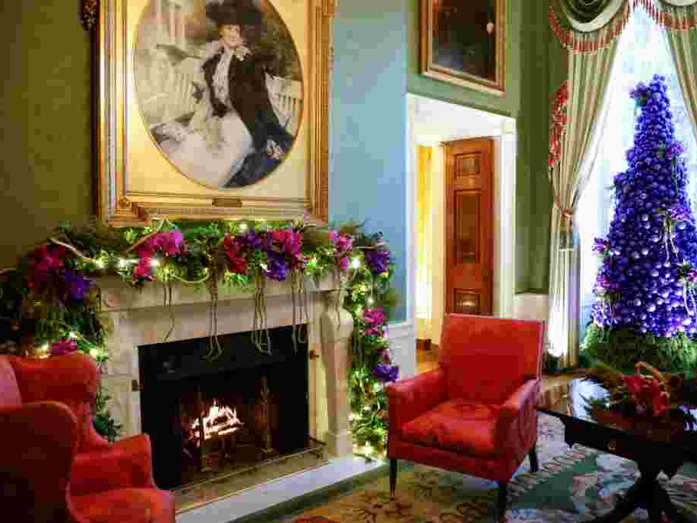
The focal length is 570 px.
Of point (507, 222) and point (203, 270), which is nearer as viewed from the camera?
point (203, 270)

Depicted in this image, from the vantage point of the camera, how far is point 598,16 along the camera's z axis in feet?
17.2

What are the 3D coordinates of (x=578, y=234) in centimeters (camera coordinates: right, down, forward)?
(228, -27, 561)

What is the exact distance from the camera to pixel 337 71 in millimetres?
3717

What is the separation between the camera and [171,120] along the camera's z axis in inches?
118

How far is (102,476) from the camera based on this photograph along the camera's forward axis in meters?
2.19

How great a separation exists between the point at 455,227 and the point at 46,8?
4455 mm

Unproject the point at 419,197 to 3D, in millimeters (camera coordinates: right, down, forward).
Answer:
(853, -760, 6830)

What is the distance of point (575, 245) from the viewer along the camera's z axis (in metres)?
5.59

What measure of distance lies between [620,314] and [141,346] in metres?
4.07

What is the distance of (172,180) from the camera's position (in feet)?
9.88

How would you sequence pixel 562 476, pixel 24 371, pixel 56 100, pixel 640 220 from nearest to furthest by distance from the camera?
pixel 24 371, pixel 56 100, pixel 562 476, pixel 640 220

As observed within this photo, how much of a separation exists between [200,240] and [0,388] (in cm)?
111

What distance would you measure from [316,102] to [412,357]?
1.98 metres

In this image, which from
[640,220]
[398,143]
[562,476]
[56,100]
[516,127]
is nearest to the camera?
[56,100]

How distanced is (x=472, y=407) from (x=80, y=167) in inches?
96.0

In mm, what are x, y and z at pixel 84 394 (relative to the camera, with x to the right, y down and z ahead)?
(-1051, 531, 2313)

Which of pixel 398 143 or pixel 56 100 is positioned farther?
pixel 398 143

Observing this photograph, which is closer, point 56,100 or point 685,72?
point 56,100

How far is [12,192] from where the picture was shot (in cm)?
260

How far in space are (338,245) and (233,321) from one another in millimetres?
745

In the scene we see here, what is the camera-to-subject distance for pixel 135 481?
2.23 m

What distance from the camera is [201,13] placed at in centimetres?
310
